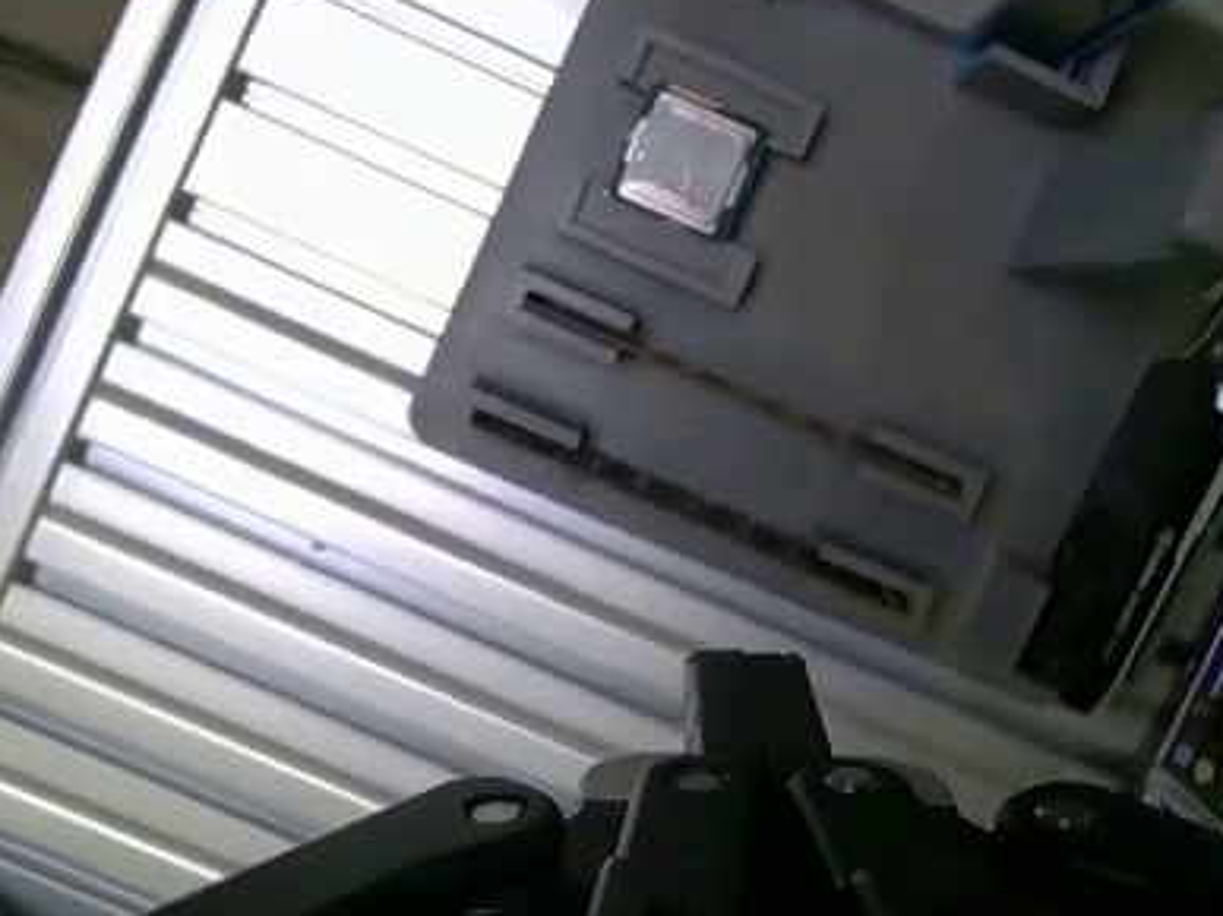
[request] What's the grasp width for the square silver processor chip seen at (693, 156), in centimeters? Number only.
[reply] 3.6
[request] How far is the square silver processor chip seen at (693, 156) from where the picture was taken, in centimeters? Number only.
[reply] 35.5
